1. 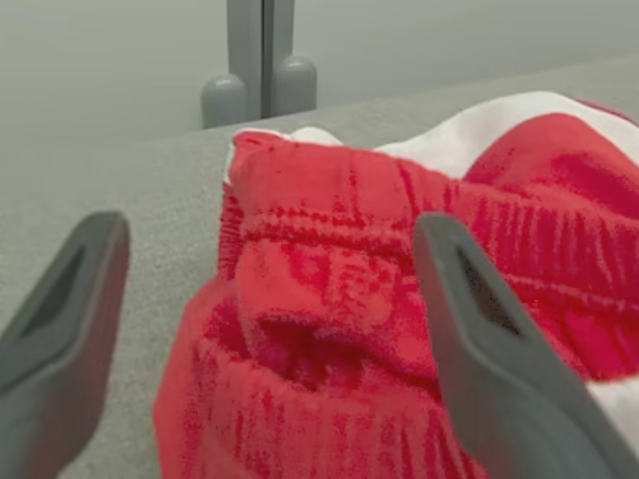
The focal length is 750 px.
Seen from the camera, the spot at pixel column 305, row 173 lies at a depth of 12 centimetres.
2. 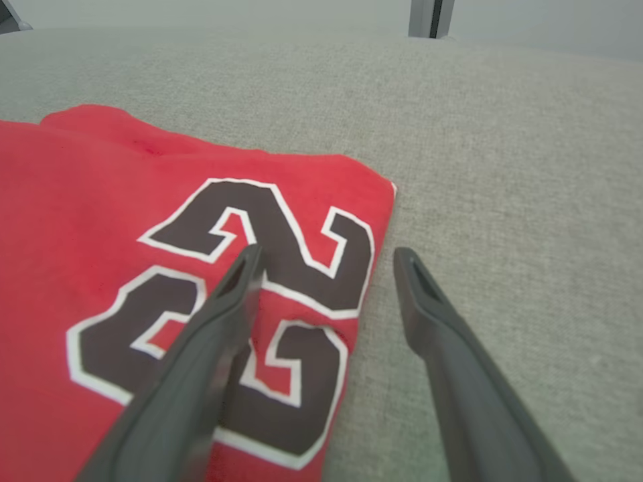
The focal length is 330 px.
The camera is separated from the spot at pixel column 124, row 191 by 14 centimetres.
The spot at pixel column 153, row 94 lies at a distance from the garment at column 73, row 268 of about 16 centimetres.
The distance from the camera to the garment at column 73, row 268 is 12 centimetres.
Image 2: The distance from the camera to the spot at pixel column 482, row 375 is 7 centimetres.
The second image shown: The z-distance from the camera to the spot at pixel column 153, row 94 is 23 centimetres.
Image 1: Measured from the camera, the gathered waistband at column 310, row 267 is 12 centimetres away.
